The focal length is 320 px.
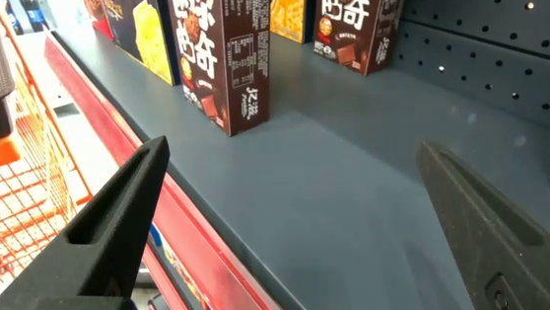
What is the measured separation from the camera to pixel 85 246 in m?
0.074

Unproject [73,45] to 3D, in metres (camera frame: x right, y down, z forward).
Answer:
(-0.290, -0.157, 0.456)

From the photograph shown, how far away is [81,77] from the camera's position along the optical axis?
379mm

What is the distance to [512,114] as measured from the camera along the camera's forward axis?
33.5 centimetres

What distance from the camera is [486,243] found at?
0.084 metres

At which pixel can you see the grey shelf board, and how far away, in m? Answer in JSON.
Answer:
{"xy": [352, 198], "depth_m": 0.250}

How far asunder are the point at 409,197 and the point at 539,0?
0.775 ft

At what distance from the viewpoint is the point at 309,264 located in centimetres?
20.8

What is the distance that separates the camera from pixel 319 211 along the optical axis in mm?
241

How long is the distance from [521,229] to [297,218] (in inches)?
6.41

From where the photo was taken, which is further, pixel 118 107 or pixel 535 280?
pixel 118 107

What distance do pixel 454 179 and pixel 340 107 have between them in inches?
10.07

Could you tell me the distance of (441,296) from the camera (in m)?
0.192

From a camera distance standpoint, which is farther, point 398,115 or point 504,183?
point 398,115

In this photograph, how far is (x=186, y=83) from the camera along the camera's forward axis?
33.3 centimetres

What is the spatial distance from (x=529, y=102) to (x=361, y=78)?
0.581ft

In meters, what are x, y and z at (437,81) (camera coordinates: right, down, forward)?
(0.200, -0.091, 0.398)

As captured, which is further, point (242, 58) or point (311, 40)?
point (311, 40)
